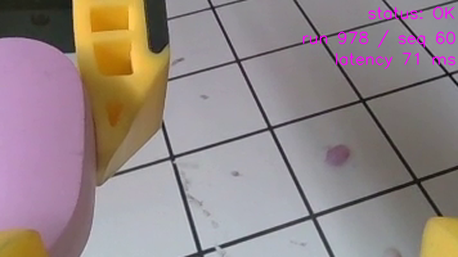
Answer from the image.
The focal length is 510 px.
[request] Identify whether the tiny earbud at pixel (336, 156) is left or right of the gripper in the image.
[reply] right
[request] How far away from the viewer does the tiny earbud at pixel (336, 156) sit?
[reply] approximately 0.473 m
